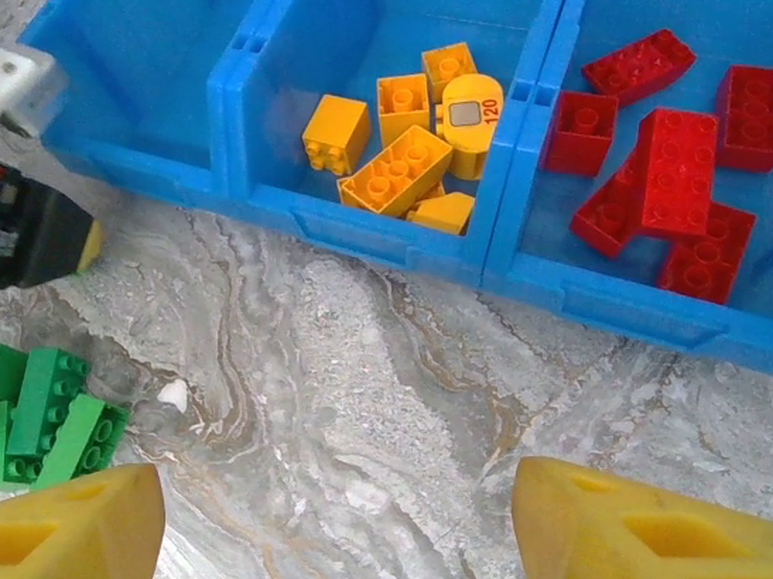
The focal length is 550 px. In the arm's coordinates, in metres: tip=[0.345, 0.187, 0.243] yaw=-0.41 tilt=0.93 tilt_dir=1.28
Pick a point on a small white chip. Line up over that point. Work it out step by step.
Small white chip: at (173, 394)
Spot straight below the gripper: (410, 537)
Error right in the picture ~ -0.141 m
Error up in the picture ~ 0.085 m
Picture right, in the arm's axes = (cos(yaw), sin(yaw)) = (cos(-0.41), sin(-0.41)) = (0.917, -0.399)
Picture up, in the arm's axes = (-sin(yaw), cos(yaw)) = (0.399, 0.917)
Move = error right * picture right + error up * picture up = -0.141 * (0.917, -0.399) + 0.085 * (0.399, 0.917) = (-0.095, 0.134) m
Goal = tip + move = (0.345, 0.187) + (-0.095, 0.134) = (0.250, 0.321) m
Length of the move = sqrt((-0.095)**2 + 0.134**2) = 0.164 m
Lined up before moving (within 0.02 m)? 0.164 >= 0.02, so no
